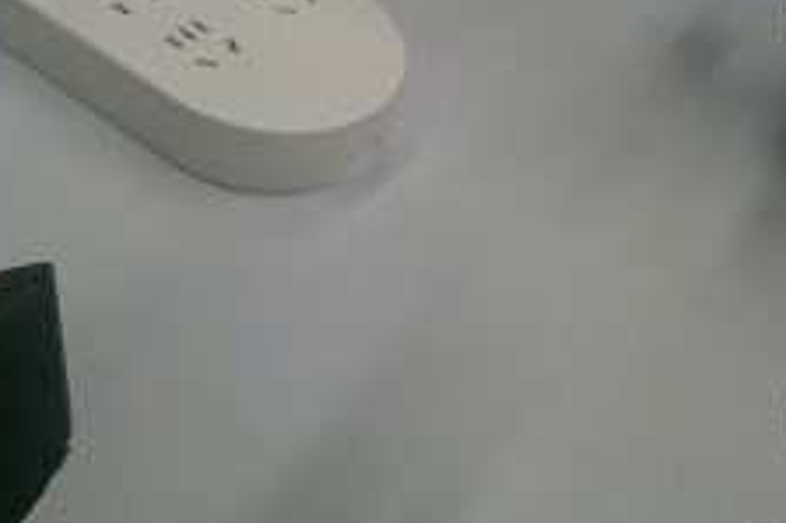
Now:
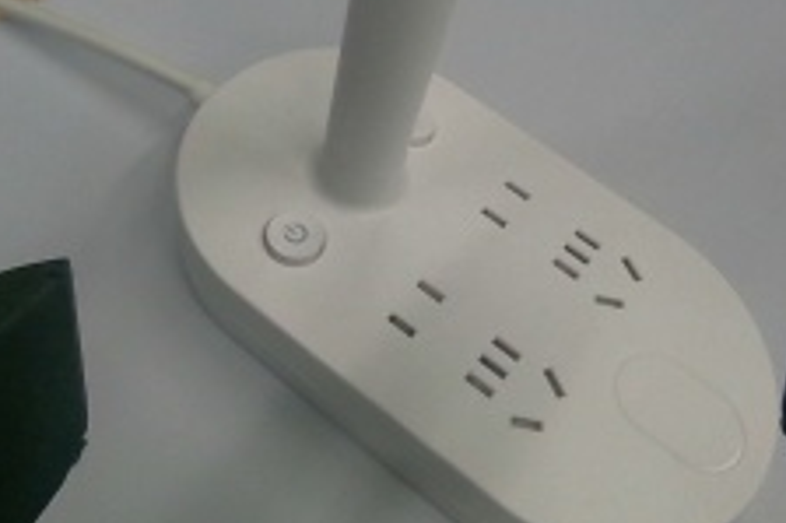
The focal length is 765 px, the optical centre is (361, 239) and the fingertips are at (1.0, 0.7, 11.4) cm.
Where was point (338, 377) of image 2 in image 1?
[69, 32]
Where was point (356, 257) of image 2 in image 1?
out of view
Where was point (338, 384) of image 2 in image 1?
[68, 38]
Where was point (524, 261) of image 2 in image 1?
out of view
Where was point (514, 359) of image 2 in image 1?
[204, 31]
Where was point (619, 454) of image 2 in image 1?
[275, 83]
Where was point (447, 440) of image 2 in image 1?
[146, 68]
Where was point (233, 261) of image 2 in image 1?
out of view
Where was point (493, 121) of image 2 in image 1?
out of view
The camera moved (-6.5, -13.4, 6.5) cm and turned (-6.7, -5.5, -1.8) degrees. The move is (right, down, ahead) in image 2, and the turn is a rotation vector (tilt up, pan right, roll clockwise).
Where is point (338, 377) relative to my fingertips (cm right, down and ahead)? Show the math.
In image 1: (69, 32)
Lens distortion: small
Without the rotation = (69, 32) rotated by (6.7, 5.5, 1.8) degrees = (149, -68)
Shift in y = -68 - 377 = -445 px
Pixels from centre = -68 - 239 = -307 px
Depth = (focal length * move down - pixels from centre * move ahead) / shift = (765 * (-13.4) - (-307) * 6.5) / (-445) = (-10251 - (-1995.5)) / (-445) = -8255.5 / (-445) = 18.6 cm
Right of the camera = (x - centre x) * depth / focal length = (338 - 361) * 18.6 / 765 = -0.6 cm
Down from the camera = (y - centre y) * depth / focal length = (377 - 239) * 18.6 / 765 = 3.4 cm
Offset = (right, down, depth) - fingertips = (-0.6, 3.4, 18.6) - (1.0, 0.7, 11.4) = (-1.6, 2.7, 7.2) cm
Would closing now pinch that exact spot? no
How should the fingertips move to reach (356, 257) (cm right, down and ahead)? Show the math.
In image 1: out of view, so can't triangulate
Depth ≈ 20.0 cm
Right of the camera = (x - centre x) * depth / focal length = (356 - 361) * 20.0 / 765 = -0.1 cm
Down from the camera = (y - centre y) * depth / focal length = (257 - 239) * 20.0 / 765 = 0.5 cm
Offset = (right, down, depth) - fingertips = (-0.1, 0.5, 20.0) - (1.0, 0.7, 11.4) = (-1.1, -0.2, 8.6) cm
Would closing now pinch that exact spot? no
